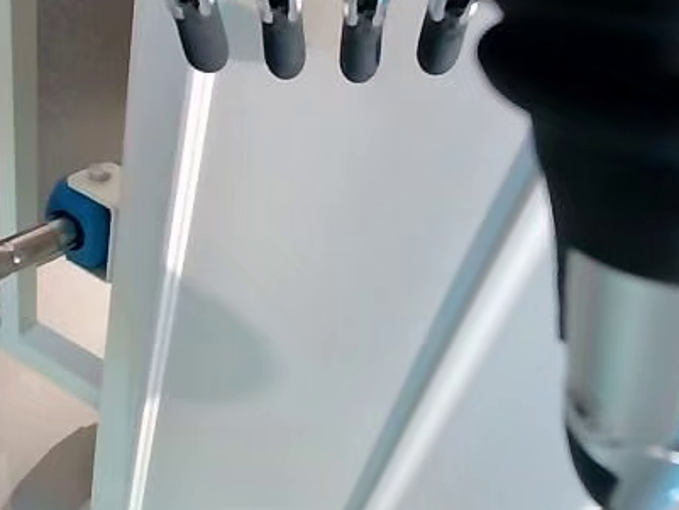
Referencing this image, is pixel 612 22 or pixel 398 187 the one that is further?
pixel 398 187

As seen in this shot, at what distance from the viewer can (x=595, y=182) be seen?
57 mm

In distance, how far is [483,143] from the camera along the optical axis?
16.0cm

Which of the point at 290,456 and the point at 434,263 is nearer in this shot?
the point at 434,263

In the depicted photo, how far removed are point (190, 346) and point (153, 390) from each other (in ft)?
0.13

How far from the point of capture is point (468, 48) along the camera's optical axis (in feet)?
0.50

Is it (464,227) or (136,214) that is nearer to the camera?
(464,227)

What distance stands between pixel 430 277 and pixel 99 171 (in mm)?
236

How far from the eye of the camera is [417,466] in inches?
8.37

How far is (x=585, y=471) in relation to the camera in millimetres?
84

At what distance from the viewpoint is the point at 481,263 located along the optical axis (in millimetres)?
173

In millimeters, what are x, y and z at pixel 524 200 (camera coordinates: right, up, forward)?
(56, 17, 161)

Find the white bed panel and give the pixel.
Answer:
(320, 361)

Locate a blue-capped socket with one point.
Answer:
(83,217)

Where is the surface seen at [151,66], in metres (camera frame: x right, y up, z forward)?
(-0.087, 0.087, 0.242)

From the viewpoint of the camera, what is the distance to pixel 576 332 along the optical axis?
71 millimetres

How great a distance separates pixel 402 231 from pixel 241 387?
11.0cm

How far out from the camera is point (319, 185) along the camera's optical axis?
0.619 feet

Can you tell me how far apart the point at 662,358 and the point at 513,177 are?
0.10 meters
